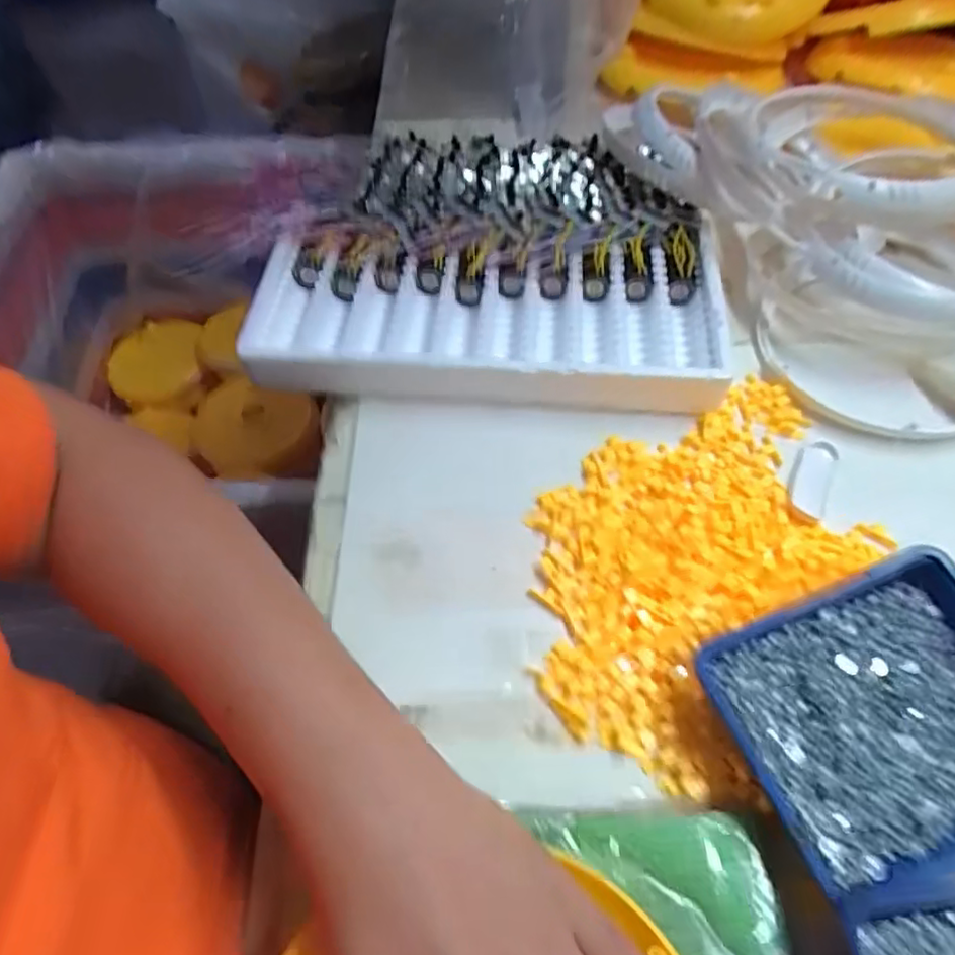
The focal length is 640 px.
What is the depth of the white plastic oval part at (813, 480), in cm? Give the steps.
Endpoints: (823, 441), (803, 515)
Real size ≈ 4.9 cm
Size in the image = √((823 − 803)² + (515 − 441)²) = 77 px
Distance = focal length × real size ÷ size in the image = 640 × 4.9 ÷ 77 = 40.7 cm
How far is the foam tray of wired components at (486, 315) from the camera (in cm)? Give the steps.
Endpoints: (238, 337), (729, 321)
Real size ≈ 38.9 cm
Size in the image = √((729 − 238)² + (337 − 321)²) = 491 px
Distance = focal length × real size ÷ size in the image = 640 × 38.9 ÷ 491 = 50.7 cm
